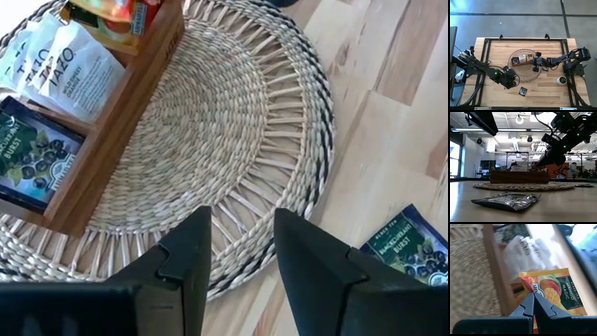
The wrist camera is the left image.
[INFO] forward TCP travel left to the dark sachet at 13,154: 12 cm.
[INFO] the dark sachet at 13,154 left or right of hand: Left.
